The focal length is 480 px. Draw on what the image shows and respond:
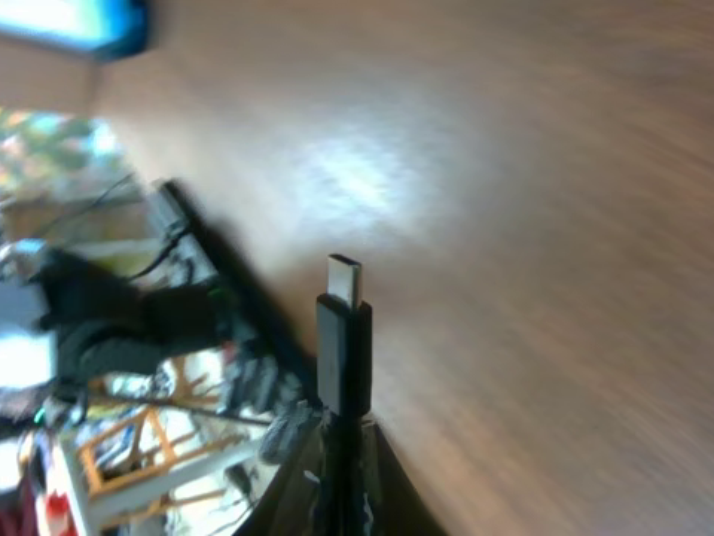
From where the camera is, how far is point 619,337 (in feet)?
0.686

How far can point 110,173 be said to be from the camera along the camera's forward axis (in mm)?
2292

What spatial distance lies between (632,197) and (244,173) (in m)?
0.320

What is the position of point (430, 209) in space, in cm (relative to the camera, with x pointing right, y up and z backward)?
(4.2, 3.3, -27.7)

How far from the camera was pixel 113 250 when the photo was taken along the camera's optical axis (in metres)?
2.195

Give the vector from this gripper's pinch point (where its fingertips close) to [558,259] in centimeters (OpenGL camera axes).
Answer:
(9.5, 3.8, -13.0)

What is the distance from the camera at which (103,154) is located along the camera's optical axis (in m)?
2.233

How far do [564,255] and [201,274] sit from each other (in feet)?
1.100

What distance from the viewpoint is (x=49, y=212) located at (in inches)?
80.60

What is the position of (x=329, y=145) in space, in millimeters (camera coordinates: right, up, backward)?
(-19, 86, -337)

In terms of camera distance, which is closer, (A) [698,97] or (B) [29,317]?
(A) [698,97]

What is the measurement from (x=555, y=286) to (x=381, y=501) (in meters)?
0.189

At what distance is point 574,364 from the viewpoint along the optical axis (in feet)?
0.739

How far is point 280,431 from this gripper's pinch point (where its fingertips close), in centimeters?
30.1

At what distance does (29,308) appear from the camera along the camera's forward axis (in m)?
0.322

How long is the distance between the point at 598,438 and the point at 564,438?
0.017 meters

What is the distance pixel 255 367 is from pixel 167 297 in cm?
9.4

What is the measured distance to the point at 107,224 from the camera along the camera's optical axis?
2.202m

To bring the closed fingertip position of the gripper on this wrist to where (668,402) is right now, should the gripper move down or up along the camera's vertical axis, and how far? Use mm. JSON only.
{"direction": "down", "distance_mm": 20}

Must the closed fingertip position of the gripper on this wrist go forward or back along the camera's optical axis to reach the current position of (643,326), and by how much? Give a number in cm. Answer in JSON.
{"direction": "forward", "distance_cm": 10.7}

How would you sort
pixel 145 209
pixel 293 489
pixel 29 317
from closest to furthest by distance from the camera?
pixel 293 489 → pixel 29 317 → pixel 145 209

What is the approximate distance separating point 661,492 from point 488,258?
0.125 m

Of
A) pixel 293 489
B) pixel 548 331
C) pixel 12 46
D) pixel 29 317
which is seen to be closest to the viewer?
pixel 293 489

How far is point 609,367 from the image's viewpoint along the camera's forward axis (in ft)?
0.702

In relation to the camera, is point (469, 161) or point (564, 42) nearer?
point (564, 42)

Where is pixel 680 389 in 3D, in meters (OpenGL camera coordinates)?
(0.129, -0.048, -0.194)

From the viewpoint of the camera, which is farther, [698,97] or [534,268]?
[534,268]
